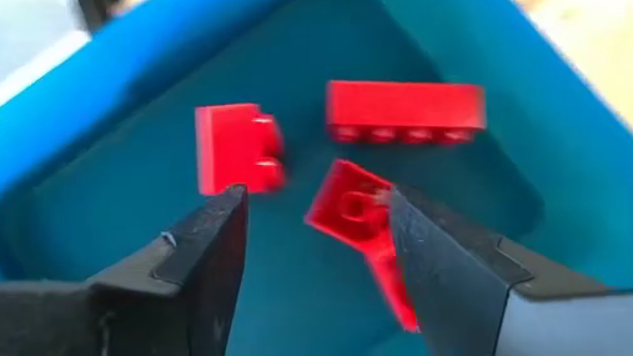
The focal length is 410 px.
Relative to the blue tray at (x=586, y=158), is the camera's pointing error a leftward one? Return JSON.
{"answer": "yes"}

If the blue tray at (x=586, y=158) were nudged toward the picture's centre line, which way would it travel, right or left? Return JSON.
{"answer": "left"}

